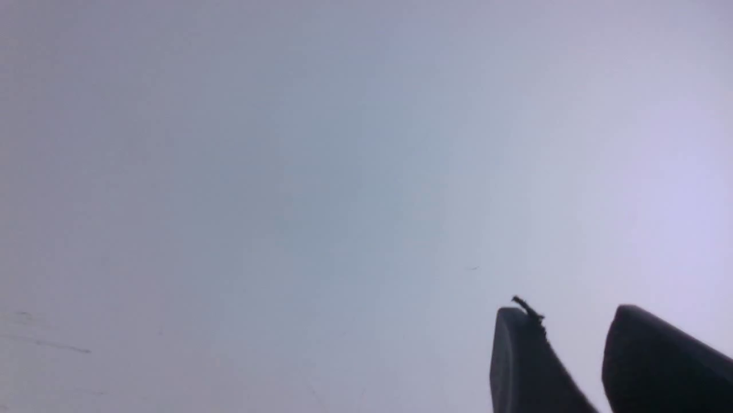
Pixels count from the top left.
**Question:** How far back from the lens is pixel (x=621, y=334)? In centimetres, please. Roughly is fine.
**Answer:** 11 centimetres

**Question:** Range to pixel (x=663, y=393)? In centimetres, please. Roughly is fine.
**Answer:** 9 centimetres

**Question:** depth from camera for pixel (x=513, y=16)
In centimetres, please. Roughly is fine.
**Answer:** 32 centimetres

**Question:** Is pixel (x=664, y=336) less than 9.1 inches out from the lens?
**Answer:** Yes

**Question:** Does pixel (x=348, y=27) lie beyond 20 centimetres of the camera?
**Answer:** Yes

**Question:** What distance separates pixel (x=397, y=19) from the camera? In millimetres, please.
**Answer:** 315 millimetres

